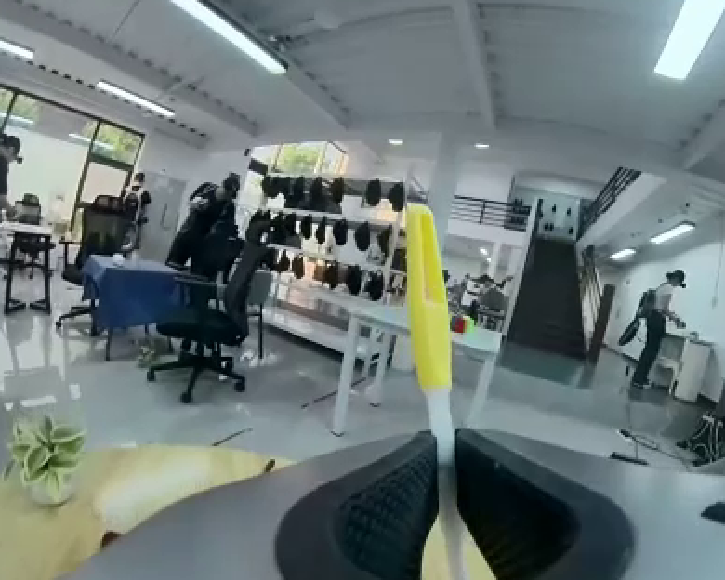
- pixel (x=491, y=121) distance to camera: 2.5 metres
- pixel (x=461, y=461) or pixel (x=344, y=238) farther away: pixel (x=344, y=238)
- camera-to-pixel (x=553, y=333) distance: 3.4 metres
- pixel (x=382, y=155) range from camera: 3.9 metres
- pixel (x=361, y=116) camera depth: 3.4 metres
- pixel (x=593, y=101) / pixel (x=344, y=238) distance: 2.7 metres
